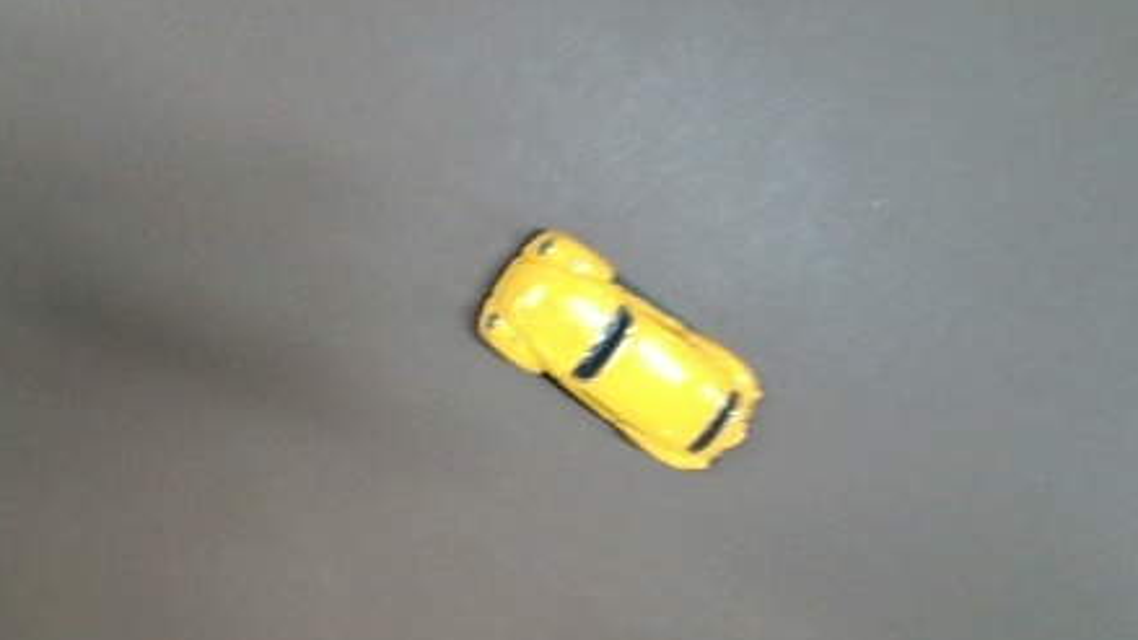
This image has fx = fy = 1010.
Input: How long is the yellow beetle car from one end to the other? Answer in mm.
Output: Estimated 103 mm.
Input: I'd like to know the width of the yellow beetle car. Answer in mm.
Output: Just about 40 mm.
